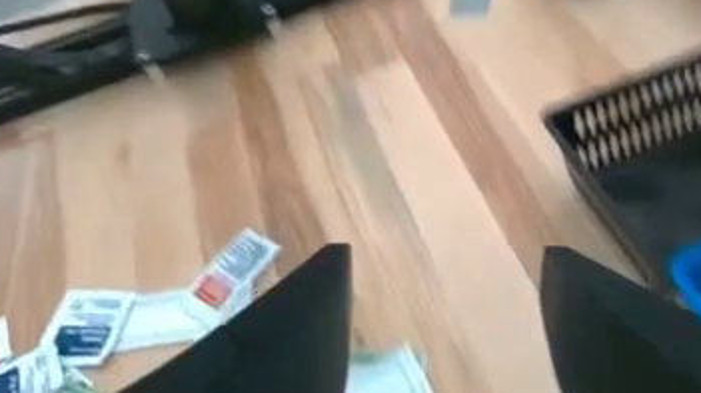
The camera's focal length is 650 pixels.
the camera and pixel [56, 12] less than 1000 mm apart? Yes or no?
yes
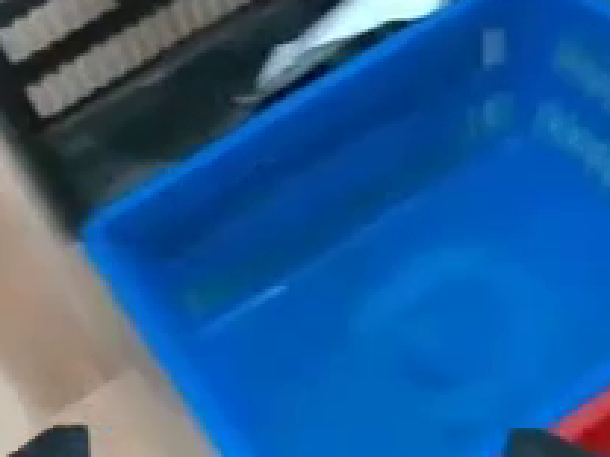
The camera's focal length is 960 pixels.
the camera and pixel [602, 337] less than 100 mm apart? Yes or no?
no
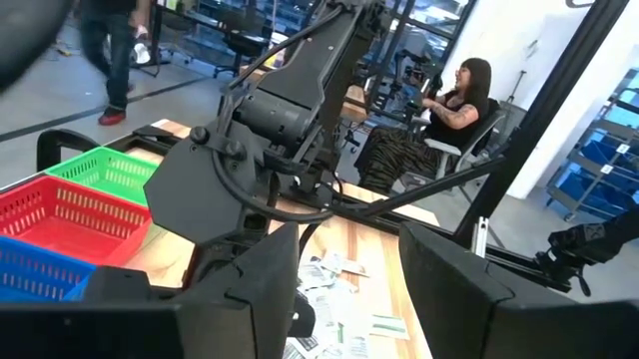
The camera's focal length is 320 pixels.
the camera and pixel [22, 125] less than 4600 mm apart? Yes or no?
yes
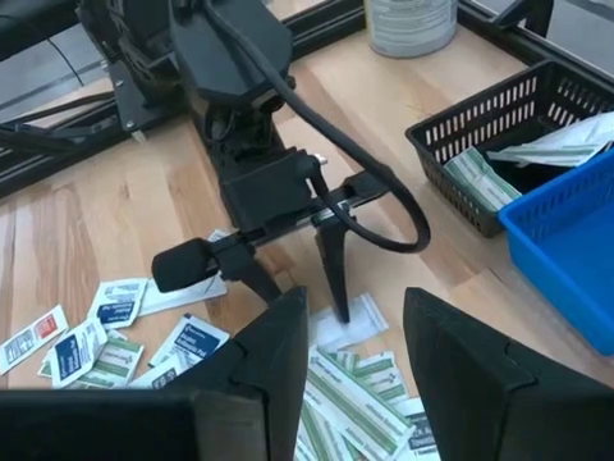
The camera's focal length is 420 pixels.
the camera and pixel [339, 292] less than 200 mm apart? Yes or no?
no
